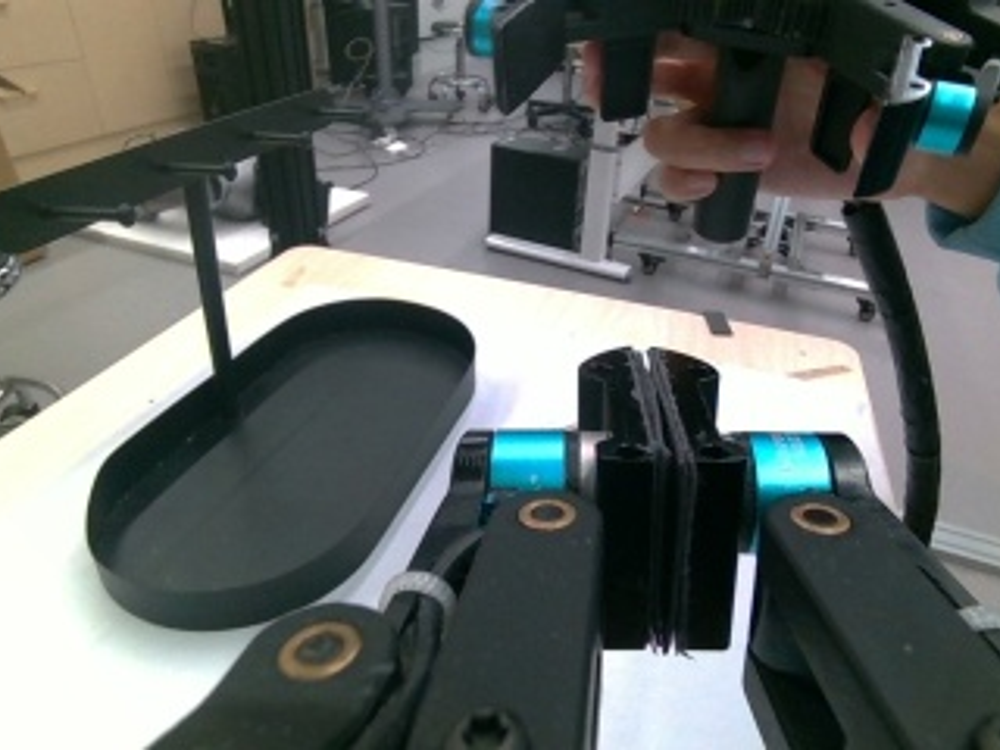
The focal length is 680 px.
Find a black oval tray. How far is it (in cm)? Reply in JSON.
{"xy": [245, 504], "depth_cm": 39.6}
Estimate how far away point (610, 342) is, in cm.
61.9
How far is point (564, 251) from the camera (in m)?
2.320
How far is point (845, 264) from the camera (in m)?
2.531
